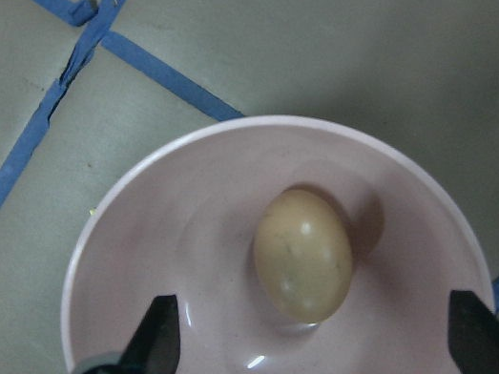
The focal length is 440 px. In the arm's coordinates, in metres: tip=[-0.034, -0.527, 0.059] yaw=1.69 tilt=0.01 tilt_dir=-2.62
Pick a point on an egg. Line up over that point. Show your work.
Egg: at (302, 254)
Going straight down, the gripper lands at: (307, 283)
Error right in the picture ≈ -0.002 m
Error up in the picture ≈ 0.012 m
Picture right, in the arm's axes = (cos(yaw), sin(yaw)) = (cos(1.69), sin(1.69)) = (-0.119, 0.993)
Picture up, in the arm's axes = (-sin(yaw), cos(yaw)) = (-0.993, -0.119)
Move = error right * picture right + error up * picture up = -0.002 * (-0.119, 0.993) + 0.012 * (-0.993, -0.119) = (-0.012, -0.003) m
Goal = tip + move = (-0.034, -0.527) + (-0.012, -0.003) = (-0.046, -0.530) m
Length of the move = sqrt((-0.012)^2 + (-0.003)^2) = 0.012 m
Already lined up (within 0.02 m)? 0.012 < 0.02, so yes
